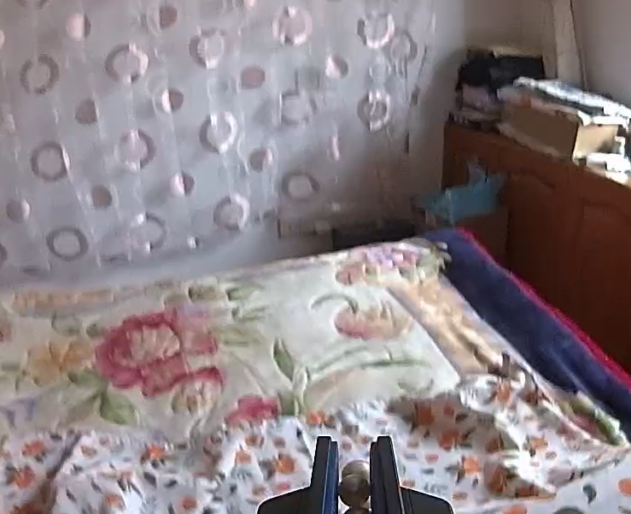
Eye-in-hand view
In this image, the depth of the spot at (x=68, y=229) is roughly 6.1 feet.
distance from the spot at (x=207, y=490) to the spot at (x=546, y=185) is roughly 5.0 feet
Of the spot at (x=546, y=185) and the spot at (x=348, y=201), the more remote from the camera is the spot at (x=348, y=201).
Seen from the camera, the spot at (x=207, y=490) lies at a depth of 2.2 feet.
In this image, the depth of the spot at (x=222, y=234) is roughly 6.8 feet.
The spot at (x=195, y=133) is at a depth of 6.2 feet.
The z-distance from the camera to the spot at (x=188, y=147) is 6.3 feet.
